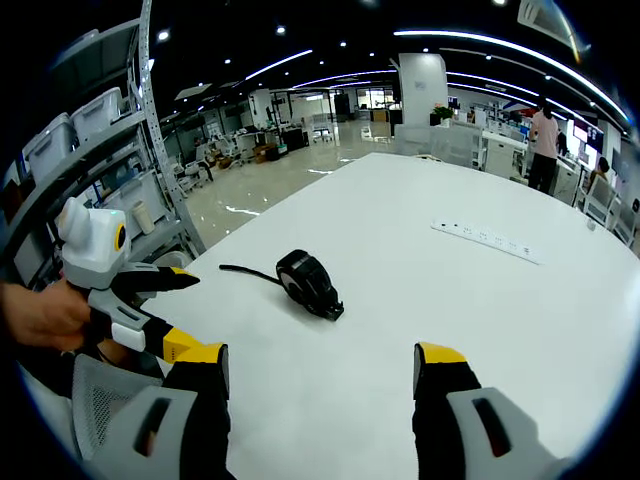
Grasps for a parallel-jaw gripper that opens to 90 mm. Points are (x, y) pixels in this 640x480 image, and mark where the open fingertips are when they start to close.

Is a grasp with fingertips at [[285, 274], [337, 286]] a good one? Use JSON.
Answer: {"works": false, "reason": "finger_hits_object"}

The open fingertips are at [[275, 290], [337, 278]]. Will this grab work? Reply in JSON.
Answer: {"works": false, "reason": "slips"}

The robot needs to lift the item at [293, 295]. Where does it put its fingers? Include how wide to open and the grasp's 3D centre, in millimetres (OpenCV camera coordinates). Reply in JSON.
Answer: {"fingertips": [[277, 290], [328, 263]], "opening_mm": 85, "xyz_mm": [-29, 43, 300]}

